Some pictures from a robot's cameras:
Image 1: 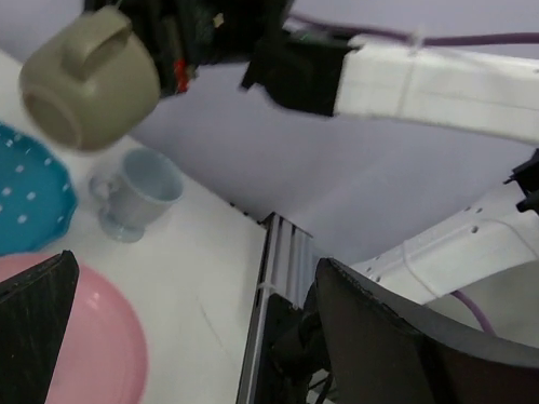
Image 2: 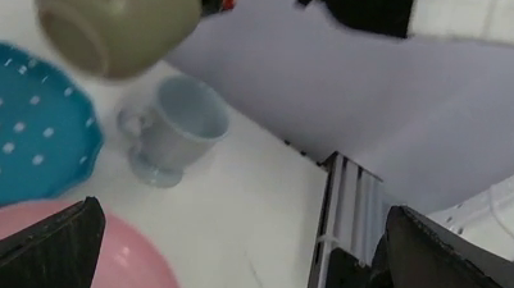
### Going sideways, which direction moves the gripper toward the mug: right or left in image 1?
Left.

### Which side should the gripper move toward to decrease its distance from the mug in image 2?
Left.

